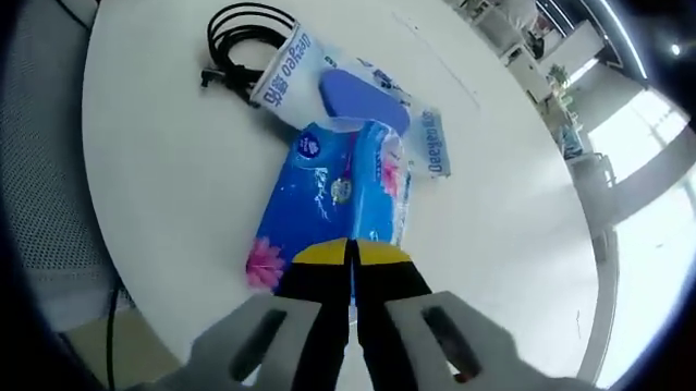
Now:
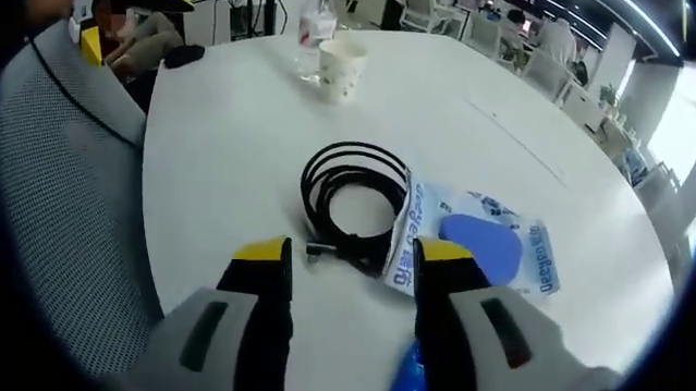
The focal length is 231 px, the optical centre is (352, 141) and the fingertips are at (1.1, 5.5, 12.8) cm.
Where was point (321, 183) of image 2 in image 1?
[227, 34]
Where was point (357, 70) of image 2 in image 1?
out of view
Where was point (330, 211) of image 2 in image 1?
[229, 52]
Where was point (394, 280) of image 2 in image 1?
[264, 97]
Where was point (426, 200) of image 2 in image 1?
[311, 51]
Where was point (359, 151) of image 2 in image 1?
[264, 13]
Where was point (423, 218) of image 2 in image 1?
[303, 60]
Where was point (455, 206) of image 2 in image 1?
[341, 64]
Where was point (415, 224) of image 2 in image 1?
[293, 60]
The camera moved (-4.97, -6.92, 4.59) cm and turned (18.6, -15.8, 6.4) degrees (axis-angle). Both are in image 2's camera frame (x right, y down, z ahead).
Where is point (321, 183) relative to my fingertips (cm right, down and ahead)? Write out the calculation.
In image 1: (227, 34)
Lens distortion: too large to triangulate
Depth by eye ≈ 22.0 cm
Right of the camera = (x - centre x) · depth / focal length = (321 - 352) · 22.0 / 231 = -3.0 cm
Down from the camera = (y - centre y) · depth / focal length = (183 - 141) · 22.0 / 231 = 4.0 cm
From the fingertips = (right, down, depth) - fingertips = (-3.0, 4.0, 22.0) - (1.1, 5.5, 12.8) = (-4.1, -1.5, 9.2) cm
Between the fingers? no
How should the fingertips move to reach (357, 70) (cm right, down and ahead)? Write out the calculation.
In image 1: out of view, so can't triangulate
Depth by eye ≈ 31.4 cm
Right of the camera ≈ 0.8 cm
Down from the camera ≈ -10.0 cm
From the fingertips = (right, down, depth) - fingertips = (0.8, -10.0, 31.4) - (1.1, 5.5, 12.8) = (-0.3, -15.5, 18.6) cm
Between the fingers? no
